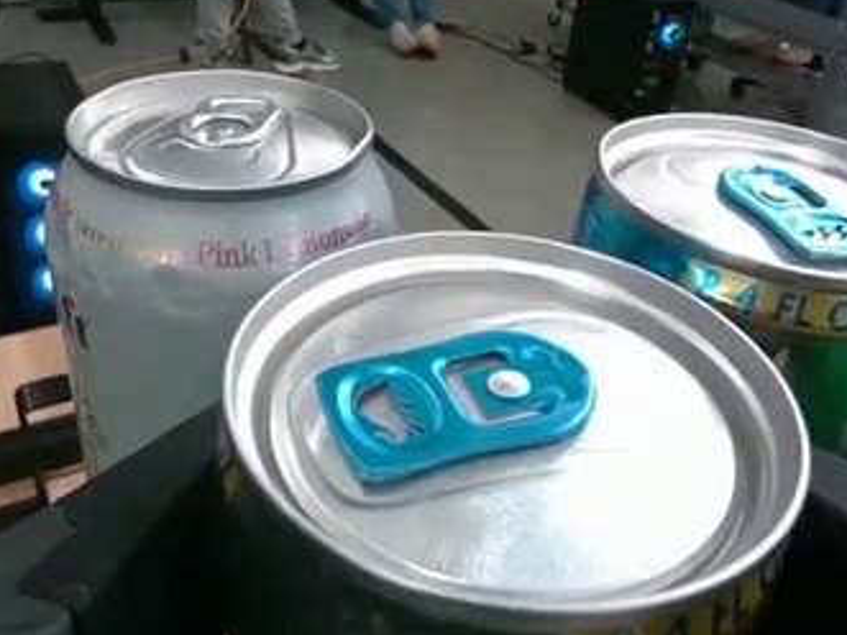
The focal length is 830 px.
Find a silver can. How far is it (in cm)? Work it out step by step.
Position in the image: (218, 175)
Endpoints: (55, 286), (392, 222)
Apparent size = √((392 - 55)² + (286 - 222)²) = 343 px
Physical size ≈ 6.0 cm
Distance from the camera = focal length × physical size / apparent size = 830 × 6.0 / 343 = 14.5 cm
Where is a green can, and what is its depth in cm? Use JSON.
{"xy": [776, 216], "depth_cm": 11.1}
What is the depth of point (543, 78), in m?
3.55
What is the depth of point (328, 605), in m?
0.06
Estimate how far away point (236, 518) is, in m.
0.07
